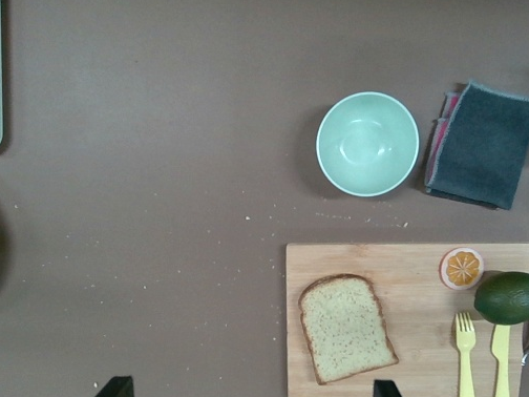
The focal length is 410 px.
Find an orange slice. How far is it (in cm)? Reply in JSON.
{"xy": [462, 266], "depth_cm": 53.4}
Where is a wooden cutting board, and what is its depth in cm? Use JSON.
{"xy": [420, 307], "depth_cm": 55.1}
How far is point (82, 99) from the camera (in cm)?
52.6
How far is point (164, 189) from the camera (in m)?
0.54
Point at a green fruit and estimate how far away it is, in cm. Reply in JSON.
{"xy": [510, 297], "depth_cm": 48.6}
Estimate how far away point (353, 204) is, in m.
0.54
